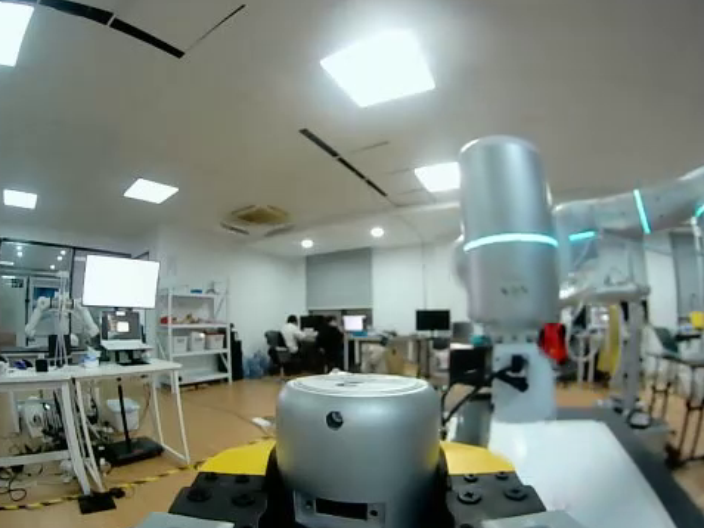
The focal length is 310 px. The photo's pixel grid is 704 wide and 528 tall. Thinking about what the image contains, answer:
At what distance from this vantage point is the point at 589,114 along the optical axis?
1843mm

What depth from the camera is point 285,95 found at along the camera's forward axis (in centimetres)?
206.7

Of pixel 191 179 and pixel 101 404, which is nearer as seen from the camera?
pixel 101 404

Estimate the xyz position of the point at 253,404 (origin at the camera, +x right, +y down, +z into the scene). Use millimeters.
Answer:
(-1233, 1687, 3412)

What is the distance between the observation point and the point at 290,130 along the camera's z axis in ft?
8.314

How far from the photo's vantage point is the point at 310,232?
5.109m

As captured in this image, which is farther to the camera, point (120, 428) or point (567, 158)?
point (567, 158)

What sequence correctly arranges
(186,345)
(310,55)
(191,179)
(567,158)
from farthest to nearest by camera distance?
(186,345) → (191,179) → (567,158) → (310,55)

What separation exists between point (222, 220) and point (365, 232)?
232.8 cm

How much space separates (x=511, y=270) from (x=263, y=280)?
6005 mm

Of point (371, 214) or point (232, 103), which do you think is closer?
point (232, 103)

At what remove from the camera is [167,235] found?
446.4cm

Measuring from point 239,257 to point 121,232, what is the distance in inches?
91.39

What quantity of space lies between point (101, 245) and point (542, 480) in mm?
6195

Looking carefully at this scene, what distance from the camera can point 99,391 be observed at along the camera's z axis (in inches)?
100.70

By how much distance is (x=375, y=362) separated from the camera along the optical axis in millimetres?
3790

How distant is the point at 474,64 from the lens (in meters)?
1.686

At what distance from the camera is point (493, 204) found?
263 millimetres

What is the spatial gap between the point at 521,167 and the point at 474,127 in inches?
102.74

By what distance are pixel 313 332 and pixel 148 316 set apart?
3043 millimetres

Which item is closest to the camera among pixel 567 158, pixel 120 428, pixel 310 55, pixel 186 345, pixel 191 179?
pixel 310 55

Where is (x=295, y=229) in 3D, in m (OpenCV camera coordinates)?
(-0.922, -0.584, 5.106)

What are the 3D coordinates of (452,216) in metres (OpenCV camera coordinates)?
(1.450, -0.730, 4.387)
